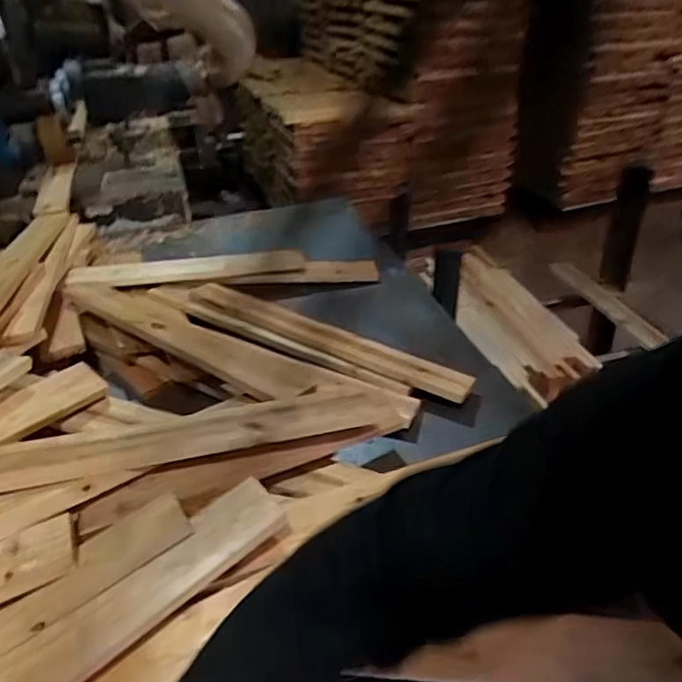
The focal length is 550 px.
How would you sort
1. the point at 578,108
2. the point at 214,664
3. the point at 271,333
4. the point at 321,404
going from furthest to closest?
the point at 578,108
the point at 271,333
the point at 321,404
the point at 214,664

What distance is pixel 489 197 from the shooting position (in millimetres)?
2489

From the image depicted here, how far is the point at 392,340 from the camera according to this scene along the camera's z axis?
100.1 centimetres

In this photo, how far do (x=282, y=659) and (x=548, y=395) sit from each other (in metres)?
0.870

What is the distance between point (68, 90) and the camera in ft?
5.808

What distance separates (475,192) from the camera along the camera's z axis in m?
2.453

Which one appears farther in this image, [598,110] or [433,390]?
[598,110]

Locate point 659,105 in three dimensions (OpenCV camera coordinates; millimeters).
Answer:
(1351, -997, 2338)

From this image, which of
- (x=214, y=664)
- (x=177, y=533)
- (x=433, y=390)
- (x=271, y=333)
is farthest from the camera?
(x=271, y=333)

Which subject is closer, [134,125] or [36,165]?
[36,165]

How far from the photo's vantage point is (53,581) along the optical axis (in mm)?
468

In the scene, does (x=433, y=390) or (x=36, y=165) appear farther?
(x=36, y=165)

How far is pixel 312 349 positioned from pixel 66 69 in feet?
5.138

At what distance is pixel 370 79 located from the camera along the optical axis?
7.887ft

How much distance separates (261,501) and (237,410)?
0.132 m

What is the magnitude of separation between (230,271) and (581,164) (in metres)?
2.072

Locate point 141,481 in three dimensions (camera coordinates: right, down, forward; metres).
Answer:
(-0.204, 0.143, 0.563)

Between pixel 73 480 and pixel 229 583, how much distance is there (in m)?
0.193

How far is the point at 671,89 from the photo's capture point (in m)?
2.262

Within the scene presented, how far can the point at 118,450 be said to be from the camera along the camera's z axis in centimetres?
56.1

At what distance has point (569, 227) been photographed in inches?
101.02

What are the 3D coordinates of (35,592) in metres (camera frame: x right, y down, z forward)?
(-0.257, 0.212, 0.463)

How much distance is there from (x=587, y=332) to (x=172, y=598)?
1.362 m
